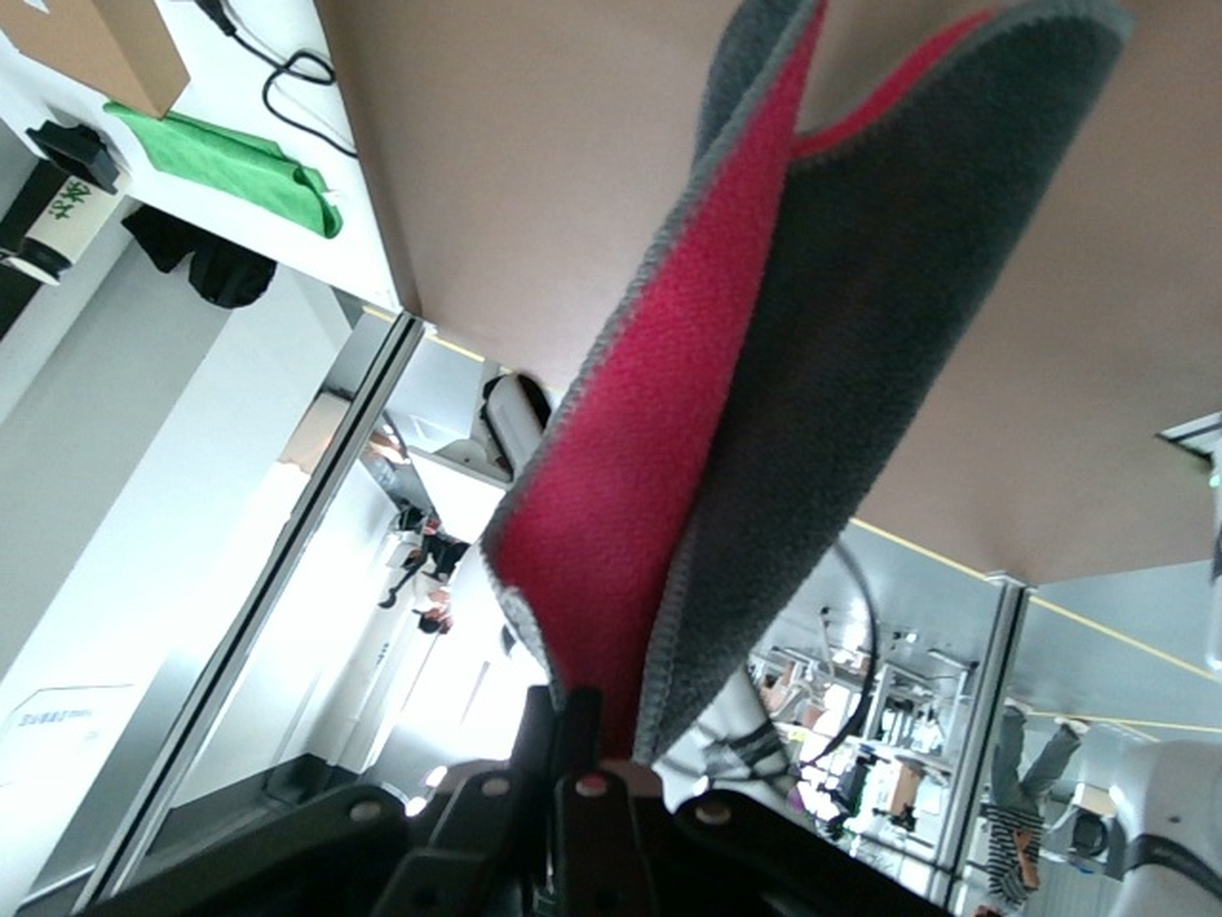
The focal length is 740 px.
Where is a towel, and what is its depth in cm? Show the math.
Pixel: (249, 167)
Edge pixels: (107, 112), (327, 200)
Apparent span = √((327 - 107)² + (200 - 112)²) = 237 px
Physical span ≈ 33.2 cm
Depth = focal length · physical span / apparent span = 740 · 33.2 / 237 = 103.7 cm
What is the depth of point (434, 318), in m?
1.242
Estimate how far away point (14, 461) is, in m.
2.119
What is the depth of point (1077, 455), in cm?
83.6
